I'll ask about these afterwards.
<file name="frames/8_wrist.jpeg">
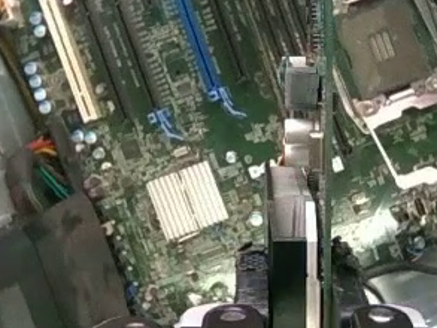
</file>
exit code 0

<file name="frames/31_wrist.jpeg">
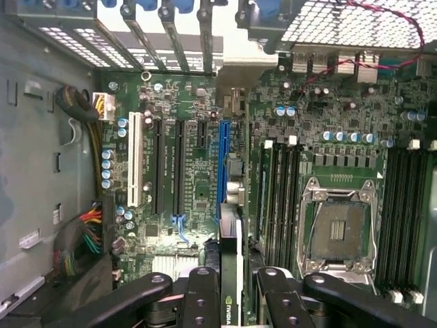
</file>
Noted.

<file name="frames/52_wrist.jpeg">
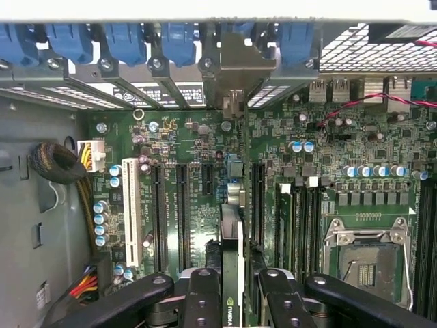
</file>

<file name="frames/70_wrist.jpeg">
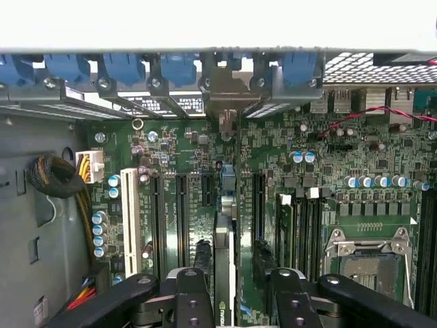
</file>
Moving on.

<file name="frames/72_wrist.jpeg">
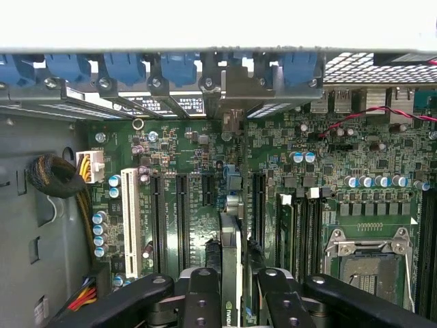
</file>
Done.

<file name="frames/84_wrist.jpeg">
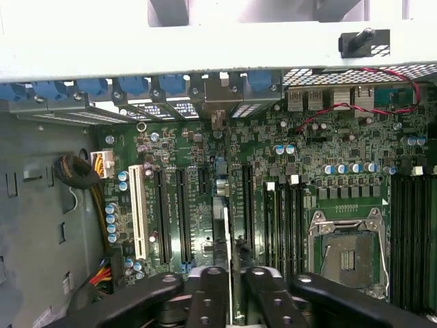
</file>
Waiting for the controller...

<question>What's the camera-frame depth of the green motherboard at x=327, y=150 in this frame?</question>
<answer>Approx. 0.253m</answer>
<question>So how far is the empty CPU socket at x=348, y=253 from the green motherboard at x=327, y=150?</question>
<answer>Approx. 0.103m</answer>
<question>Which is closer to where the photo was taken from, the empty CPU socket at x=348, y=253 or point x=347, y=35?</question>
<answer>Point x=347, y=35</answer>
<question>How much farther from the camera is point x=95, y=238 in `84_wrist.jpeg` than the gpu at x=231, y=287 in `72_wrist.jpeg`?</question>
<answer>0.106m</answer>
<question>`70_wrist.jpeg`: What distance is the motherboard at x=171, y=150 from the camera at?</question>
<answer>Approx. 0.215m</answer>
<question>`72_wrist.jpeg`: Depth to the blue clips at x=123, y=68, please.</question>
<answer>Approx. 0.091m</answer>
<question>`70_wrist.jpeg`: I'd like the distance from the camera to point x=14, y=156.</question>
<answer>Approx. 0.144m</answer>
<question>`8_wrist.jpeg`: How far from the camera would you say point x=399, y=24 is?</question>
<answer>Approx. 0.378m</answer>
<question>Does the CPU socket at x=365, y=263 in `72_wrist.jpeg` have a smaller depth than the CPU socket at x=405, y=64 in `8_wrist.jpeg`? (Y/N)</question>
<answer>Y</answer>
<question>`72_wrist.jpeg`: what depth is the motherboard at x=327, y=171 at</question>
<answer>Approx. 0.219m</answer>
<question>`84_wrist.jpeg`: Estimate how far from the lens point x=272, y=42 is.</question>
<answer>Approx. 0.099m</answer>
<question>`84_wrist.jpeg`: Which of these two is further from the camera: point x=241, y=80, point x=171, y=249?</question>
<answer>Point x=171, y=249</answer>
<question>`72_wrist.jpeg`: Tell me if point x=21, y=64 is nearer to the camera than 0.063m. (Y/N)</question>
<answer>N</answer>
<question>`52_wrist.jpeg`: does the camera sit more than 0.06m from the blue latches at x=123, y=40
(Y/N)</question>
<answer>Y</answer>
